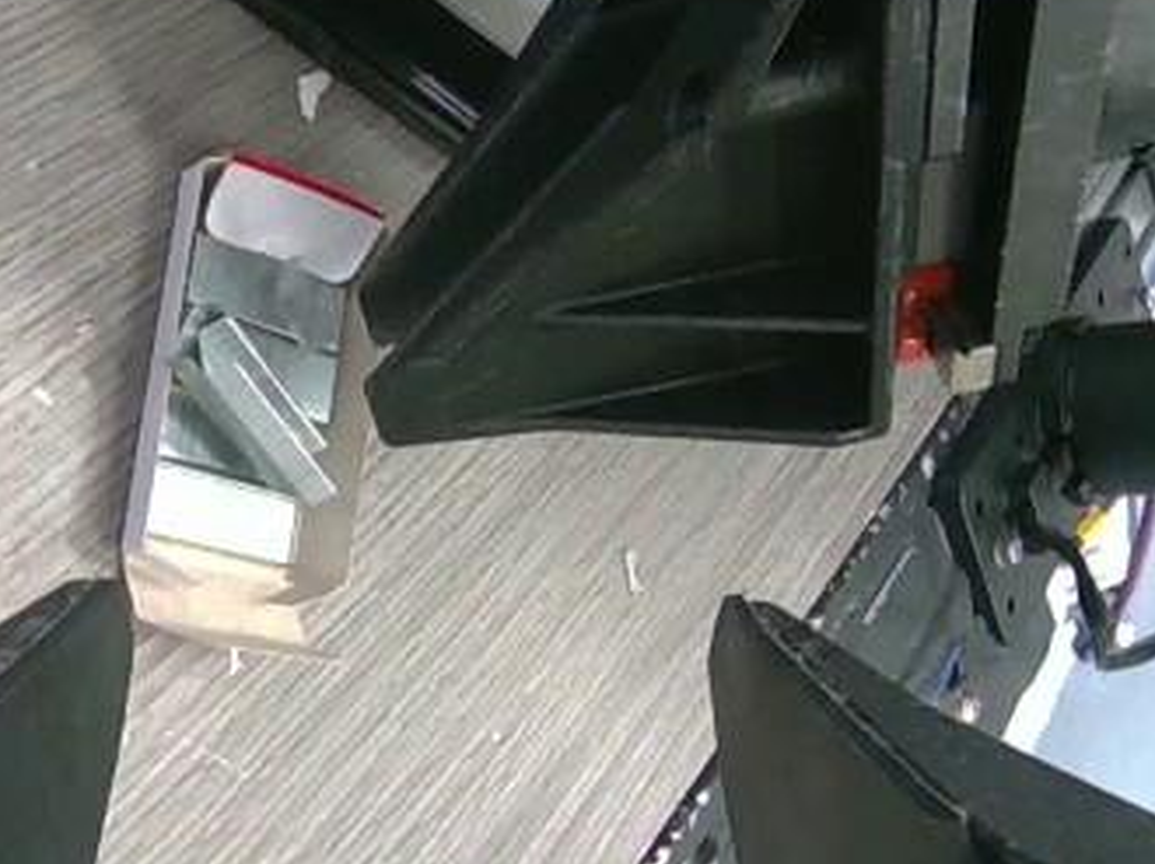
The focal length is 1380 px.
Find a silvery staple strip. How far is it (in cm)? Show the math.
Pixel: (229, 379)
Edges: (196, 336), (320, 501)
Span in the image = √((320 - 196)² + (501 - 336)²) = 206 px
Actual span ≈ 3.7 cm
Distance from the camera = focal length · actual span / span in the image = 1380 · 3.7 / 206 = 24.8 cm
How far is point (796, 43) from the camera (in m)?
0.168
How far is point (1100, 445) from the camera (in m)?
0.470
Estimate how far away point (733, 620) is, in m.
0.138
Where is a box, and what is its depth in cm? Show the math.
Pixel: (229, 557)
Edges: (221, 646), (294, 172)
Span in the image = √((294 - 221)² + (646 - 172)²) = 480 px
Actual span ≈ 8.4 cm
Distance from the camera = focal length · actual span / span in the image = 1380 · 8.4 / 480 = 24.1 cm
